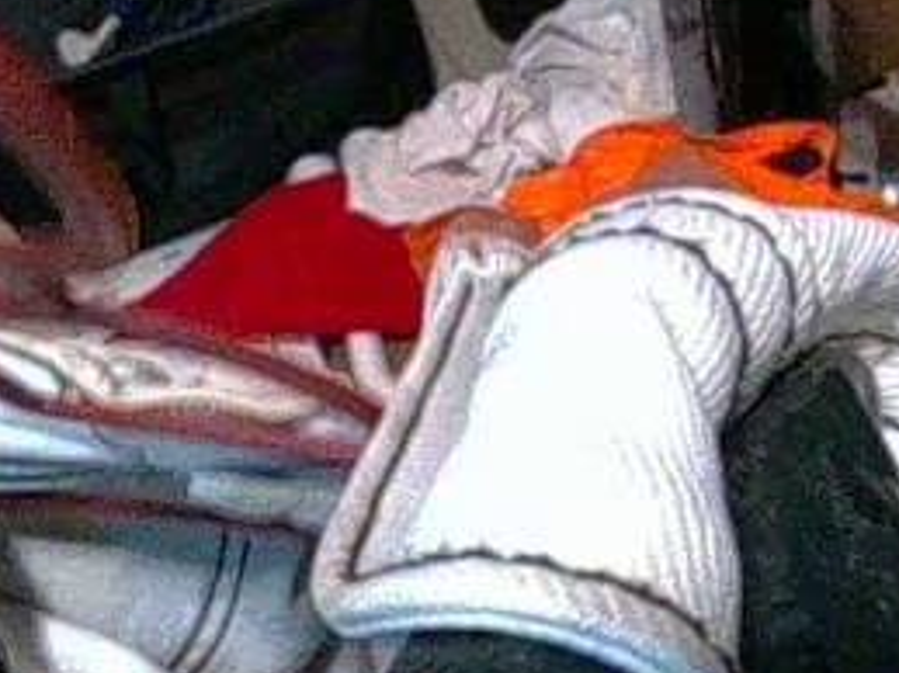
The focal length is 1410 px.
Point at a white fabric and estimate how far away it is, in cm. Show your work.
Pixel: (591, 64)
Opposite edges: (349, 181), (664, 27)
Size in the image = √((664 - 349)² + (181 - 27)²) = 351 px
Actual size ≈ 29.7 cm
Depth = focal length · actual size / size in the image = 1410 · 29.7 / 351 = 119.3 cm
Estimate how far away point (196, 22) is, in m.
1.233
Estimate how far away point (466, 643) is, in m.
0.062
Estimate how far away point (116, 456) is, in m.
0.286
